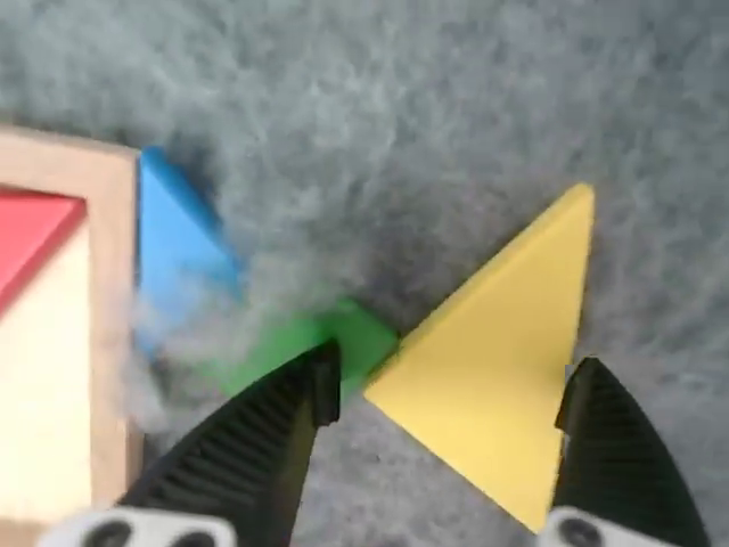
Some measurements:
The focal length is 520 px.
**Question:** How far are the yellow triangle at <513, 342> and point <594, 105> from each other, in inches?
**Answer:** 2.0 inches

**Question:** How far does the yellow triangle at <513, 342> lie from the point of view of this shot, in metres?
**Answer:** 0.116 metres

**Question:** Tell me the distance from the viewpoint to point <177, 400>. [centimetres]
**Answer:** 12.5 centimetres

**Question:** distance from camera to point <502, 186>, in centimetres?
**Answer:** 10.8 centimetres

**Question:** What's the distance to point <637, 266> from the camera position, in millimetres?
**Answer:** 114 millimetres

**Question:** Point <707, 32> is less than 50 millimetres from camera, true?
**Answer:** no

